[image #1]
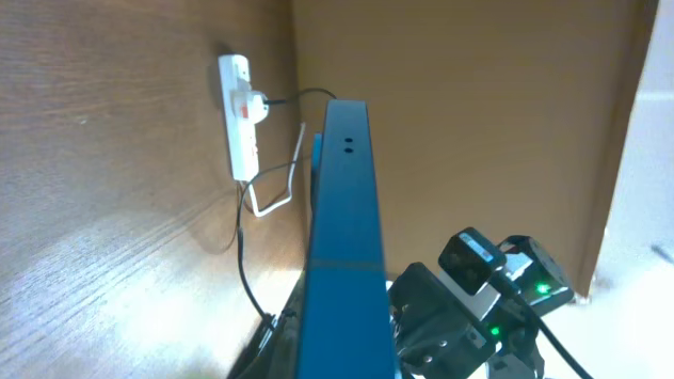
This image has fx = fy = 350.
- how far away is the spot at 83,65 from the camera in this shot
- 32 centimeters
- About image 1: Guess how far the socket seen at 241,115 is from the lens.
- 55 centimeters
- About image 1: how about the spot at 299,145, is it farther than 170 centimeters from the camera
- No
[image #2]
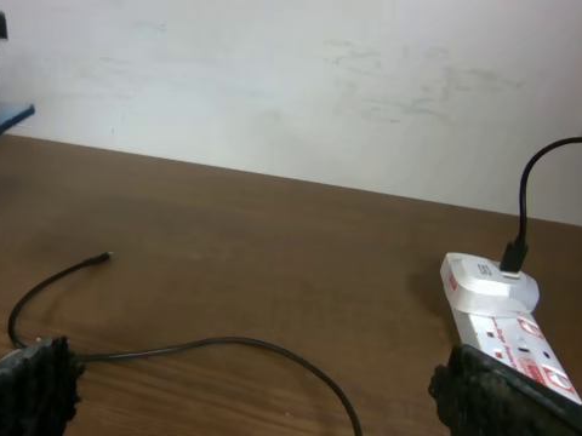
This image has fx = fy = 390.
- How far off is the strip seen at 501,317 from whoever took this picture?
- 35 centimeters
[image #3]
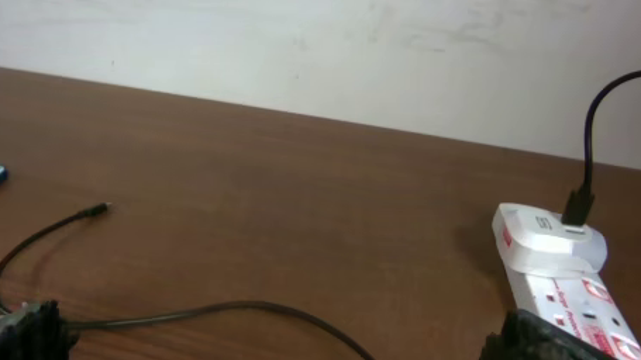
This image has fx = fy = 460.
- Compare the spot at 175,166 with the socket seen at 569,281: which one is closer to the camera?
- The socket seen at 569,281
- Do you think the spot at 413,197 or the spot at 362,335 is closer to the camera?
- The spot at 362,335
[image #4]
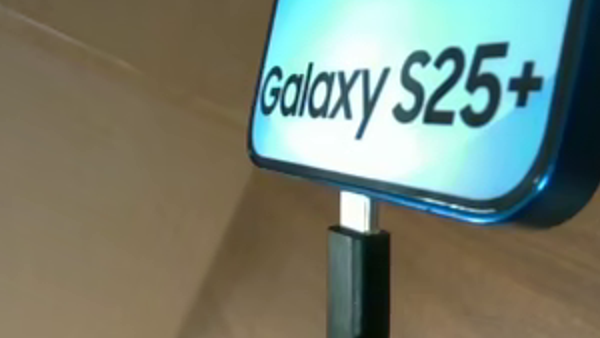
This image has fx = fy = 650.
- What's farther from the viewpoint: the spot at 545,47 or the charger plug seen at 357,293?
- The charger plug seen at 357,293
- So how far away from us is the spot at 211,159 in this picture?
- 87 centimeters
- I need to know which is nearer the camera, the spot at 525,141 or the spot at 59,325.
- The spot at 525,141
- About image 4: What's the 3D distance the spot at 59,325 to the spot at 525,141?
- 89 centimeters
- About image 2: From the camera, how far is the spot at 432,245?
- 51 centimeters
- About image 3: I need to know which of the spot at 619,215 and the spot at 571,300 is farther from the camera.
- The spot at 619,215
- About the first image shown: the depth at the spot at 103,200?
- 34 centimeters
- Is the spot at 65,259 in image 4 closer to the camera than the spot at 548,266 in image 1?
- No
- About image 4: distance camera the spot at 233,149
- 88 centimeters
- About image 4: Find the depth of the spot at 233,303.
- 79 centimeters
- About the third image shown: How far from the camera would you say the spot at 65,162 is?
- 45 centimeters
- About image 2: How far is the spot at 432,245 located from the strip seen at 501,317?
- 16 centimeters
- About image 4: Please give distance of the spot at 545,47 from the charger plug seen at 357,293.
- 4 centimeters
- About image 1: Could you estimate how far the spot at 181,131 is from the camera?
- 46 centimeters
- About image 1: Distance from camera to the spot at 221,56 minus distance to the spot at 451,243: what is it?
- 26 centimeters
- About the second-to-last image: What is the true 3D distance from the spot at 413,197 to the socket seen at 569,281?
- 17 centimeters
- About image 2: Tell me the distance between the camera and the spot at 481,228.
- 57 centimeters
